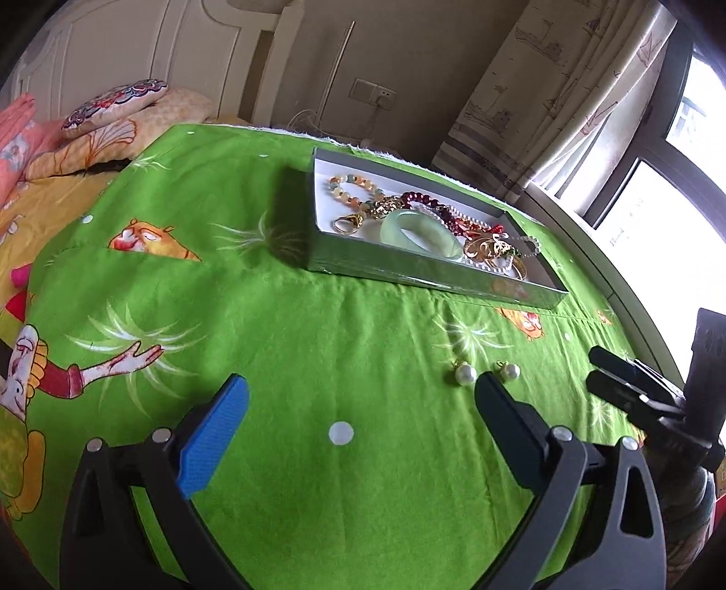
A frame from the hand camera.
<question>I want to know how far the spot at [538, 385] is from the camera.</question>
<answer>The spot at [538, 385] sits about 187 mm away.</answer>
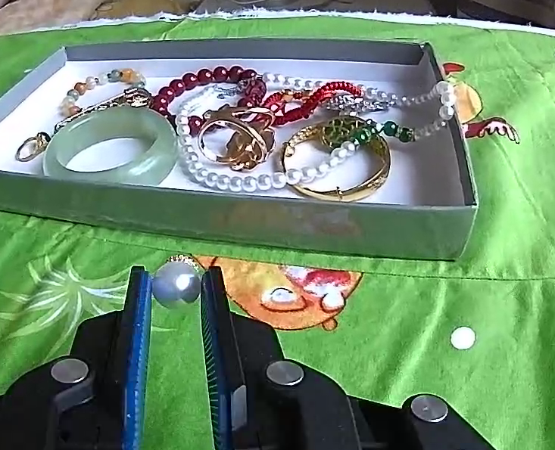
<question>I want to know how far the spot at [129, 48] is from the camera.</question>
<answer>The spot at [129, 48] sits about 330 mm away.</answer>
